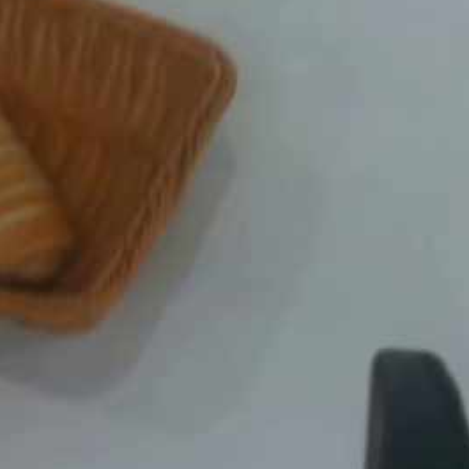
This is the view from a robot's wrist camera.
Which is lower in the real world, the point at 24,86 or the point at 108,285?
The point at 24,86
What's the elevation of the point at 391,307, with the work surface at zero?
0.0 in
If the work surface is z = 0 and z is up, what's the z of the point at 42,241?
2.0 in
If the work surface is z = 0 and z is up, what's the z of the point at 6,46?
1.8 in
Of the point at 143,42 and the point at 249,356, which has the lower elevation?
The point at 249,356
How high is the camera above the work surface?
21.8 in
